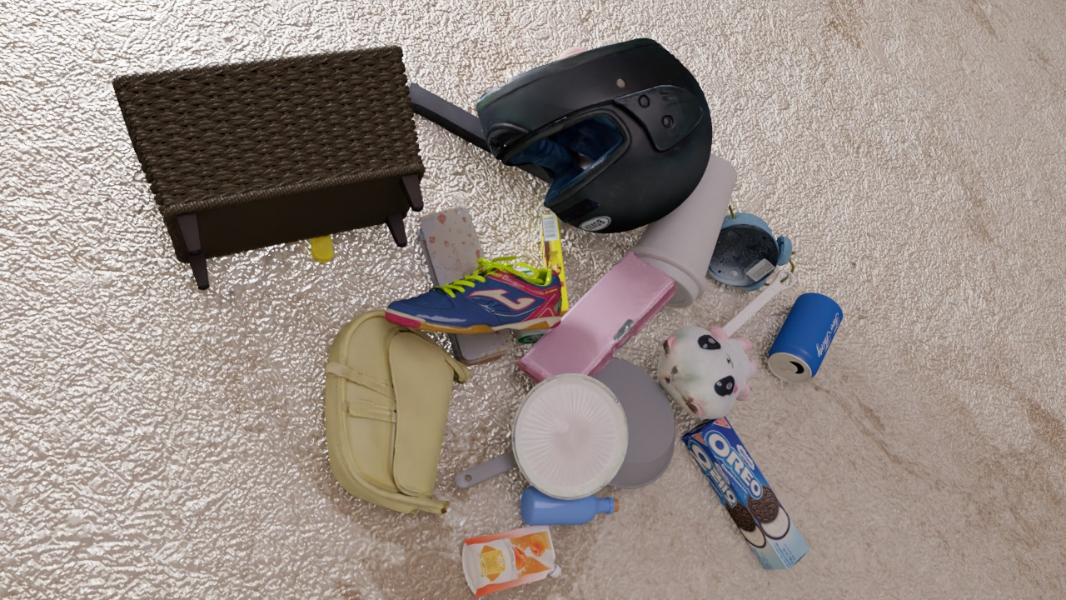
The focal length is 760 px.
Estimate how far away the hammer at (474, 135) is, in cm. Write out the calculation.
Opposite edges: (408, 97), (544, 172)
True size across the line of sight ≈ 23.5 cm
Size in pixels = √((544 − 408)² + (172 − 97)²) = 155 px
Distance from the camera = focal length × true size ÷ size in pixels = 760 × 23.5 ÷ 155 = 115.2 cm
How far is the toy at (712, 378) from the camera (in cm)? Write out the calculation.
Opposite edges: (656, 369), (756, 369)
True size across the line of sight ≈ 14.5 cm
Size in pixels = 756 − 656 = 100 px
Distance from the camera = focal length × true size ÷ size in pixels = 760 × 14.5 ÷ 100 = 110.2 cm
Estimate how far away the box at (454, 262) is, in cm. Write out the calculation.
Opposite edges: (443, 210), (488, 362)
True size across the line of sight ≈ 21.6 cm
Size in pixels = √((488 − 443)² + (362 − 210)²) = 159 px
Distance from the camera = focal length × true size ÷ size in pixels = 760 × 21.6 ÷ 159 = 103.2 cm
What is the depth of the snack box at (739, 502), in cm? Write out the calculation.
Opposite edges: (700, 424), (791, 566)
True size across the line of sight ≈ 24.3 cm
Size in pixels = √((791 − 700)² + (566 − 424)²) = 169 px
Distance from the camera = focal length × true size ÷ size in pixels = 760 × 24.3 ÷ 169 = 109.3 cm
